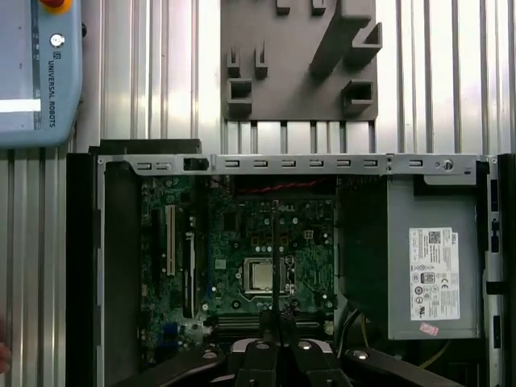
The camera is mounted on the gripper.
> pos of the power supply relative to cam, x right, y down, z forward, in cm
13.8, 5.0, 26.8
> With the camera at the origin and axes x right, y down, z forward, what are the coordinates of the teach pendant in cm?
-26.5, -15.1, 38.1
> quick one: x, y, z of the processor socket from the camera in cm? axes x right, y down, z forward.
0.4, 9.6, 40.0
